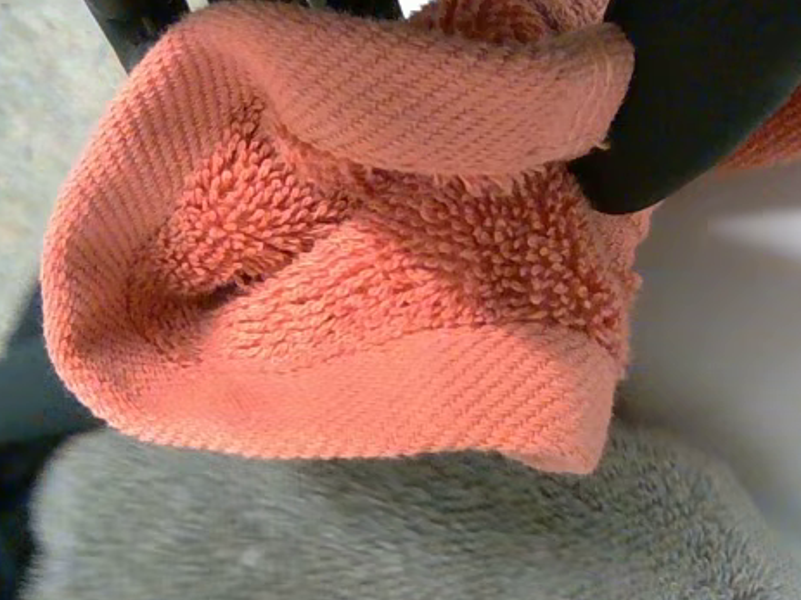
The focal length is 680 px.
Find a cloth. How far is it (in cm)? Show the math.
Position in the image: (166, 543)
Edges: (37, 532), (768, 532)
Size in the image = 768 - 37 = 731 px
Real size ≈ 16.8 cm
Distance from the camera = focal length * real size / size in the image = 680 * 16.8 / 731 = 15.6 cm
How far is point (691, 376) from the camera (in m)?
0.166
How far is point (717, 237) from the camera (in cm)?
17.9
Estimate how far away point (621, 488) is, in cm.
13.5
